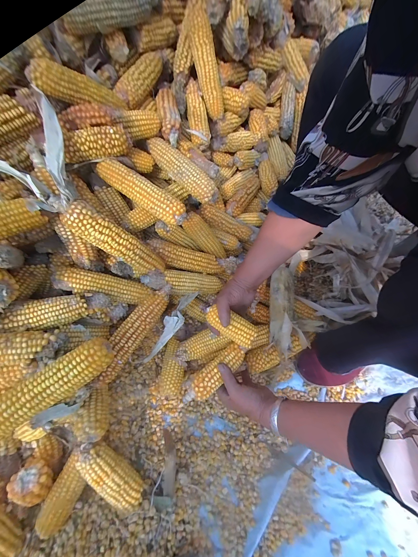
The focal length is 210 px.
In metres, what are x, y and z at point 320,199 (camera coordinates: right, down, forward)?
(0.152, -0.107, 0.281)

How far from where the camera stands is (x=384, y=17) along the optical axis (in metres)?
0.157

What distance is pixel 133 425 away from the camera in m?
0.386

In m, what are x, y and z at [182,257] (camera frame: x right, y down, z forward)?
(-0.057, -0.045, 0.448)

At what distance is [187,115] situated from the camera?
19.19 inches

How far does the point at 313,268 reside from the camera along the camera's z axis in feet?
2.066

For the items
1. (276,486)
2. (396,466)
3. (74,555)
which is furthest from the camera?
(276,486)

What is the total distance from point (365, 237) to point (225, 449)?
1.767 ft

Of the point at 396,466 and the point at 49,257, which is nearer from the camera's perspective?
the point at 396,466

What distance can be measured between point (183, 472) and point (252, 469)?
136 millimetres

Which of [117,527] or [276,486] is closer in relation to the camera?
[117,527]

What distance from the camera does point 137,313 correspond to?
376 mm

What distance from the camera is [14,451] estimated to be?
0.326 m

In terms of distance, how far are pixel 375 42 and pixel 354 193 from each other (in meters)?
0.136

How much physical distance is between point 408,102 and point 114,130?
0.381m

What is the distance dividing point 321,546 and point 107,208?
2.366 ft

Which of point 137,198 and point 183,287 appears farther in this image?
point 183,287

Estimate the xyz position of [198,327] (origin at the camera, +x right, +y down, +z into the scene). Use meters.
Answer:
(-0.027, 0.123, 0.520)

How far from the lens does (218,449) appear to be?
1.317 ft

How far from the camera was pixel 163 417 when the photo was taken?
41.9 centimetres

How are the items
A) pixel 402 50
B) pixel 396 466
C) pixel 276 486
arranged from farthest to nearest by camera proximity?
pixel 276 486
pixel 396 466
pixel 402 50

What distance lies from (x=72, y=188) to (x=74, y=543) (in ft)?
1.758

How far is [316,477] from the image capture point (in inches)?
16.19
